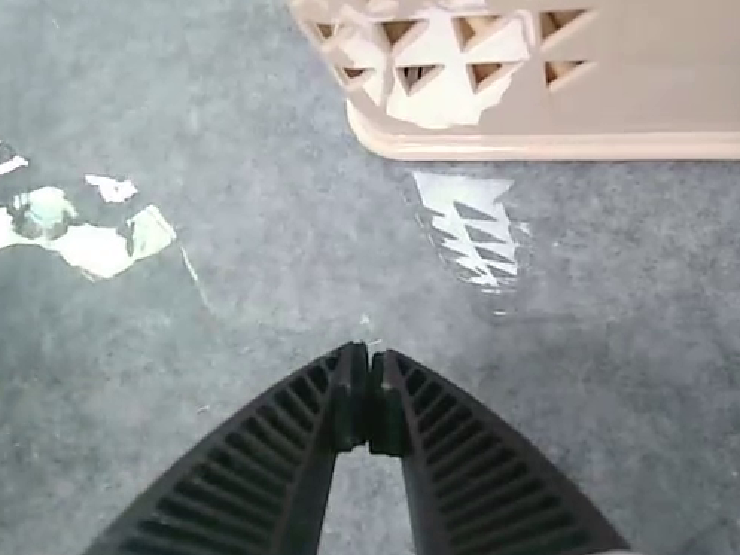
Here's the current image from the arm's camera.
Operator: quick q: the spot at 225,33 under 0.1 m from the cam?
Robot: no
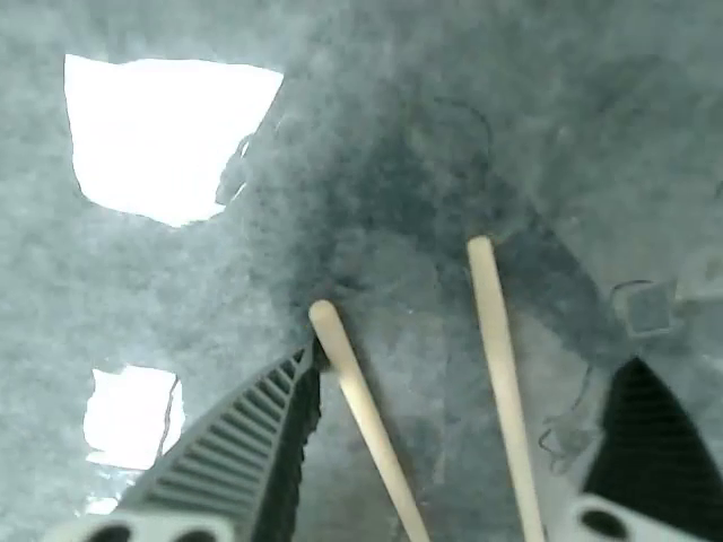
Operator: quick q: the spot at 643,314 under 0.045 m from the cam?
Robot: no
